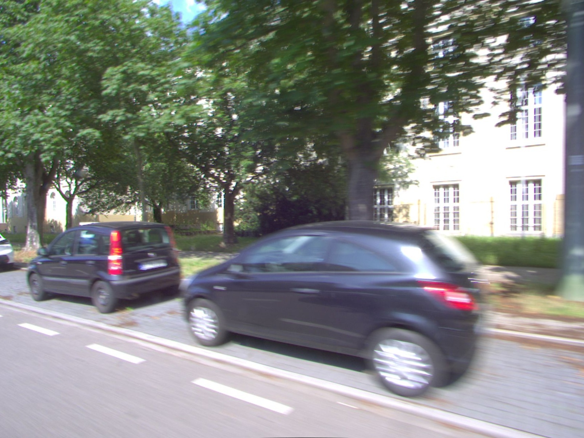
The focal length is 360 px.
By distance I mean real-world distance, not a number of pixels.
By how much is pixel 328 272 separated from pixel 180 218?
3794 centimetres

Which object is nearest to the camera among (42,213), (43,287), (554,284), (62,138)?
(554,284)

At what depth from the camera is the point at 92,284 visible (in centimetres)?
642

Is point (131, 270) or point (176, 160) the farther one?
point (176, 160)

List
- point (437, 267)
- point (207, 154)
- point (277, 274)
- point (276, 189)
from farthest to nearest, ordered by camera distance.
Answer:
1. point (276, 189)
2. point (207, 154)
3. point (277, 274)
4. point (437, 267)

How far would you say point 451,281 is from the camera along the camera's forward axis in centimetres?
312

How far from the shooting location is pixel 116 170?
71.2 feet

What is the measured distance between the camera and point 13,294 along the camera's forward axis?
8.21 metres

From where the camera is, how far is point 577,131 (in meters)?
5.61

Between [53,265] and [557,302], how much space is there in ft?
29.6

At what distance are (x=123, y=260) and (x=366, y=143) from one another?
536 centimetres

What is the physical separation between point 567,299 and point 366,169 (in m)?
4.26

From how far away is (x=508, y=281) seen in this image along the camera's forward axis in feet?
25.0

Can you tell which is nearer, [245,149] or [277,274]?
[277,274]

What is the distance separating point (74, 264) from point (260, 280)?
4466 mm

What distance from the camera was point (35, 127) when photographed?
9428mm

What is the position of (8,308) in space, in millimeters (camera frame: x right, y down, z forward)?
(-5409, 1642, 7004)

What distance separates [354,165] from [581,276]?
4468 mm

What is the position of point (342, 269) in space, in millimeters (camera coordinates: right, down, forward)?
(538, 519, 3765)

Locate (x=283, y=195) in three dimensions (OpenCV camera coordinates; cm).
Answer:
(-54, -141, 2277)

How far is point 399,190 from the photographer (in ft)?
80.1

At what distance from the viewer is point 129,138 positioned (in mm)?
9645

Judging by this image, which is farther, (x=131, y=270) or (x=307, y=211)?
(x=307, y=211)
